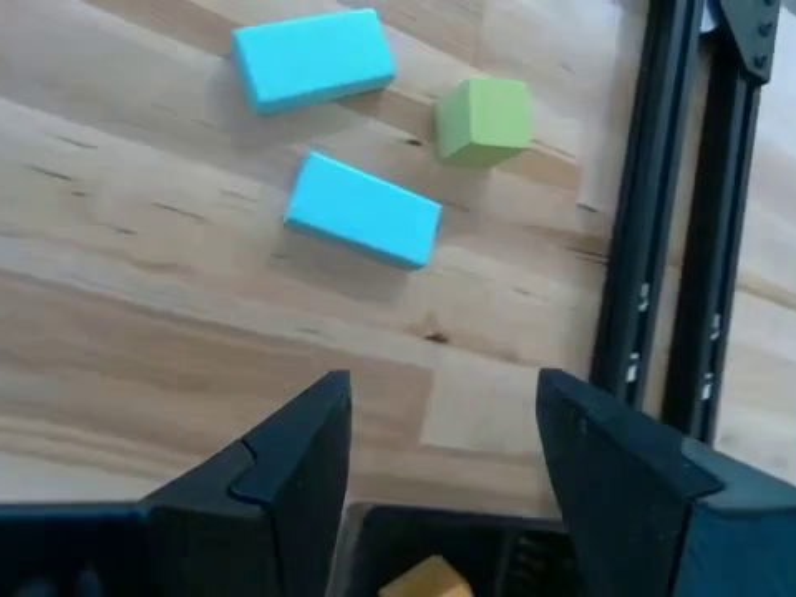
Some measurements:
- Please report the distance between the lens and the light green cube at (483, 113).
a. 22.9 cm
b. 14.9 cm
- a.
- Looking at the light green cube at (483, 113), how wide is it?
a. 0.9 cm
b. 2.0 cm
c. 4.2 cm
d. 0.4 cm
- c.
